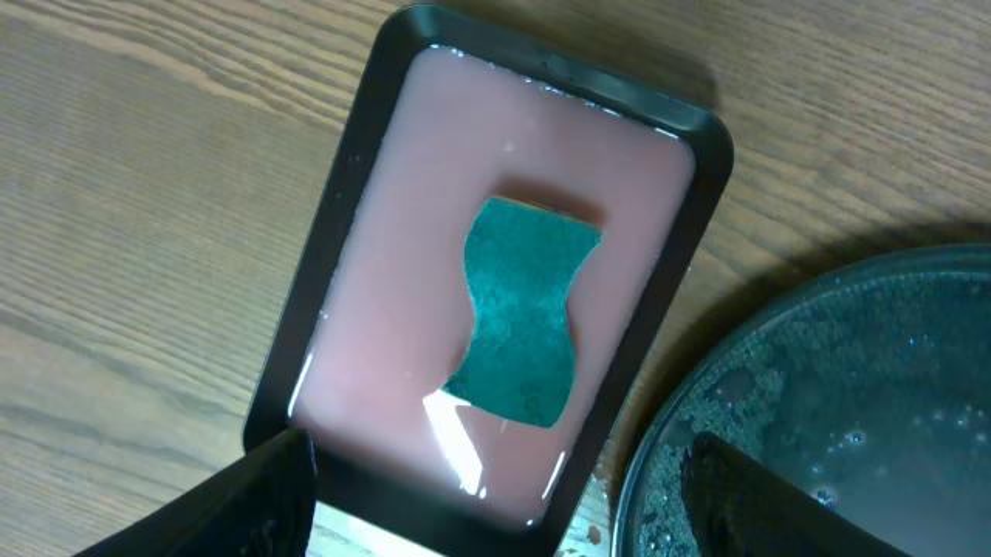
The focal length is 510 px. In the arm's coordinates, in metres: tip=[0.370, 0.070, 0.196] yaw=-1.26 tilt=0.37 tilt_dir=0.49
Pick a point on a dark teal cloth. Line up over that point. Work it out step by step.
Dark teal cloth: at (528, 245)
Going straight down, the gripper lands at: (520, 312)
Offset right in the picture ≈ 0.004 m
Offset up in the picture ≈ 0.036 m
Picture right, in the arm's axes = (cos(yaw), sin(yaw)) = (cos(-1.26), sin(-1.26)) = (0.306, -0.952)
Picture up, in the arm's axes = (-sin(yaw), cos(yaw)) = (0.952, 0.306)
Move = offset right × picture right + offset up × picture up = 0.004 × (0.306, -0.952) + 0.036 × (0.952, 0.306) = (0.035, 0.007) m
New position = tip + move = (0.370, 0.070) + (0.035, 0.007) = (0.405, 0.077) m
Length of the move = √(0.035² + 0.007²) = 0.036 m
Lined up before the move (within 0.02 m)? 0.036 ≥ 0.02, so no
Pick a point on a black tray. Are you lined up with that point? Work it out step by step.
Black tray: at (369, 495)
Going straight down, the gripper lands at: (520, 312)
Offset right in the picture ≈ -0.088 m
Offset up in the picture ≈ -0.114 m
Picture right, in the arm's axes = (cos(yaw), sin(yaw)) = (cos(-1.26), sin(-1.26)) = (0.306, -0.952)
Picture up, in the arm's axes = (-sin(yaw), cos(yaw)) = (0.952, 0.306)
Move = offset right × picture right + offset up × picture up = -0.088 × (0.306, -0.952) + (-0.114) × (0.952, 0.306) = (-0.135, 0.049) m
New position = tip + move = (0.370, 0.070) + (-0.135, 0.049) = (0.235, 0.119) m
Length of the move = √((-0.135)² + 0.049²) = 0.144 m
Lined up (within 0.02 m)? 0.144 ≥ 0.02, so no
